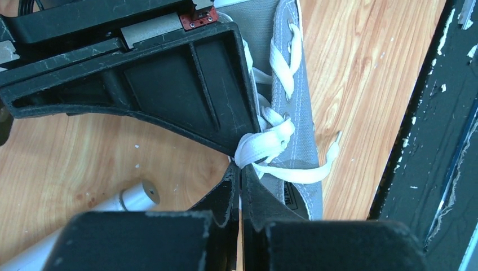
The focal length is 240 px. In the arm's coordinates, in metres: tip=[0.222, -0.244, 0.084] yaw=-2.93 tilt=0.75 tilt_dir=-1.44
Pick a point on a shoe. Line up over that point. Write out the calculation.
Shoe: at (279, 149)
Going straight down, the gripper lands at: (234, 145)
Error right in the picture ≈ 0.023 m
Error up in the picture ≈ 0.010 m
Picture right, in the arm's axes = (cos(yaw), sin(yaw)) = (cos(-2.93), sin(-2.93)) = (-0.978, -0.210)
Picture up, in the arm's axes = (-sin(yaw), cos(yaw)) = (0.210, -0.978)
Move = error right × picture right + error up × picture up = 0.023 × (-0.978, -0.210) + 0.010 × (0.210, -0.978) = (-0.020, -0.015) m
New position = tip + move = (0.222, -0.244) + (-0.020, -0.015) = (0.202, -0.259) m
Distance to move = √((-0.020)² + (-0.015)²) = 0.025 m
Lined up before the move (within 0.02 m)? 0.025 ≥ 0.02, so no
